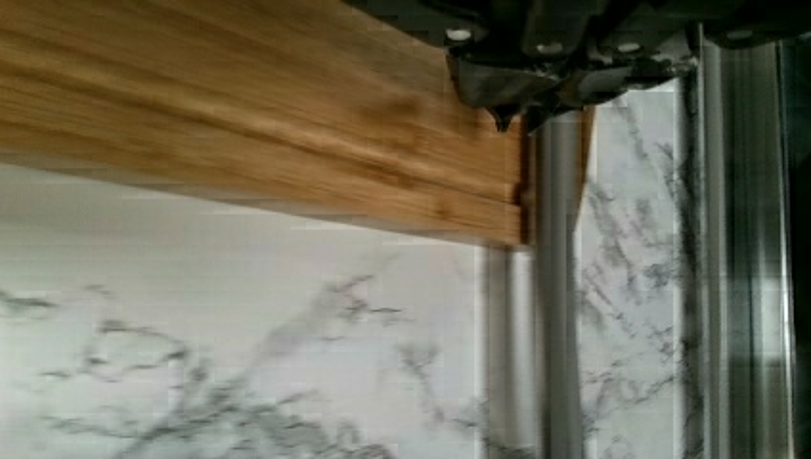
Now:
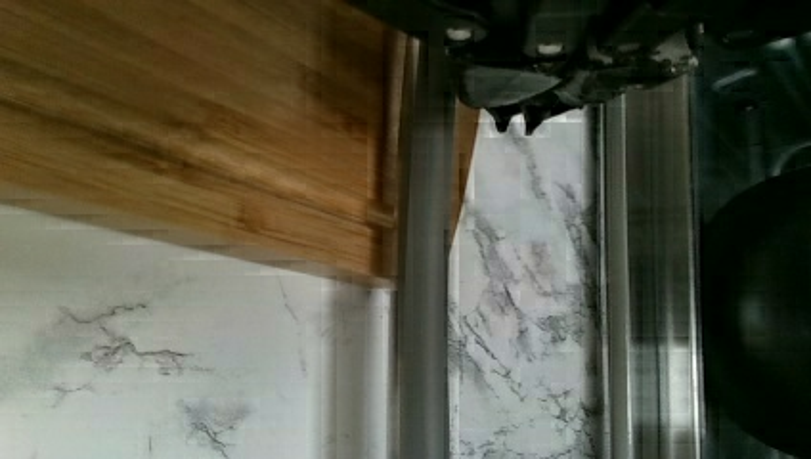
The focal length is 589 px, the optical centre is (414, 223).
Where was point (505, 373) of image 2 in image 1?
[618, 316]
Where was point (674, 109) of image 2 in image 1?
[767, 68]
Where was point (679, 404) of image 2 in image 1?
[771, 337]
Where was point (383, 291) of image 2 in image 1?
[523, 254]
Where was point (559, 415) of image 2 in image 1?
[662, 349]
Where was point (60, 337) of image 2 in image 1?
[325, 303]
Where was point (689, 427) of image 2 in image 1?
[780, 356]
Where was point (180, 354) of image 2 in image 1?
[395, 310]
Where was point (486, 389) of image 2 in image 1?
[603, 329]
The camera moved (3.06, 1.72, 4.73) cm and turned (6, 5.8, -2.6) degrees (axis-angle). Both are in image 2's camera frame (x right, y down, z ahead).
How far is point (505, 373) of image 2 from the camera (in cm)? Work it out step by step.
In image 1: (618, 316)
Lens distortion: small
With the camera's turn undone = (618, 316) rotated by (-6, -5.8, 2.6) degrees = (551, 385)
Shift in x = 551 - 505 = 46 px
Pixels from centre = 551 - 414 = 137 px
Depth = (focal length * move right - pixels from centre * move ahead) / shift = (589 * 3.06 - 137 * 4.73) / 46 = (1802.34 - 648.01) / 46 = 1154.33 / 46 = 25.1 cm
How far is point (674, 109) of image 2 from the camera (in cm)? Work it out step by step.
In image 1: (767, 68)
Lens distortion: small
With the camera's turn undone = (767, 68) rotated by (-6, -5.8, 2.6) degrees = (689, 152)
Shift in y = 152 - 109 = 43 px
Pixels from centre = 152 - 223 = -71 px
Depth = (focal length * move down - pixels from centre * move ahead) / shift = (589 * 1.72 - (-71) * 4.73) / 43 = (1013.08 - (-335.83)) / 43 = 1348.91 / 43 = 31.4 cm
